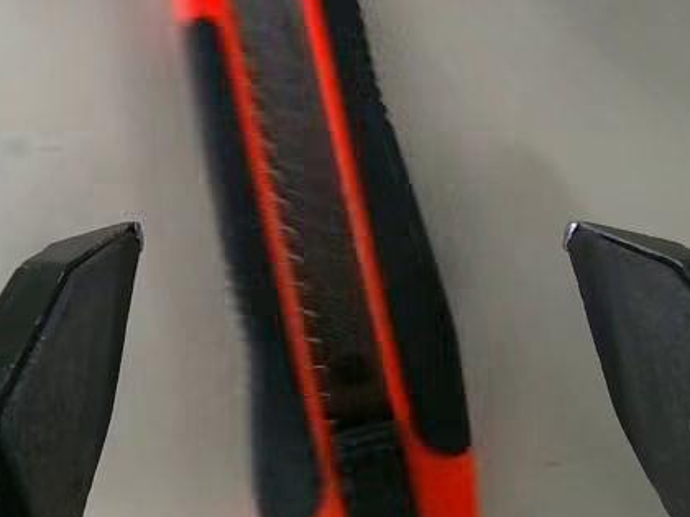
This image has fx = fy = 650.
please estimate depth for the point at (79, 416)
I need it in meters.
approximately 0.076 meters
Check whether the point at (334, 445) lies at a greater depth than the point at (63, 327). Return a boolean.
true
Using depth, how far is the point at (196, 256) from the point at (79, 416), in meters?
approximately 0.040 meters
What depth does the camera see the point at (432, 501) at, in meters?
approximately 0.104 meters
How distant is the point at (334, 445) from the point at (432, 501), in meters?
approximately 0.017 meters
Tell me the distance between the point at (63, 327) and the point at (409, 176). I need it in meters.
approximately 0.065 meters
